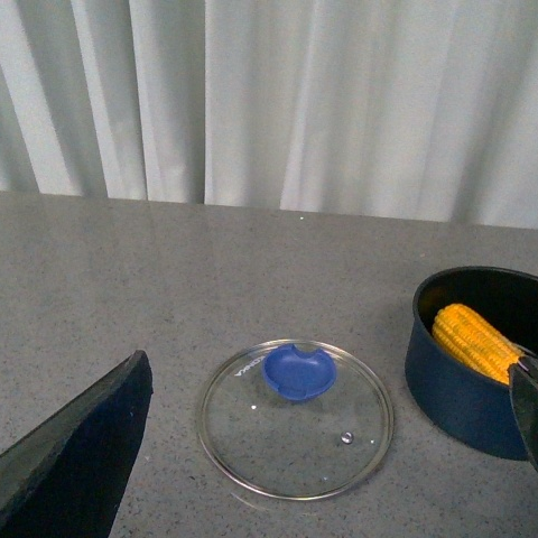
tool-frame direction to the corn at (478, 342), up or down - Down
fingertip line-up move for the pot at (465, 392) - Right: 13 cm, down: 18 cm
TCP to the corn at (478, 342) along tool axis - 23 cm
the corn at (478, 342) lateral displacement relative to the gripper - Right: 16 cm
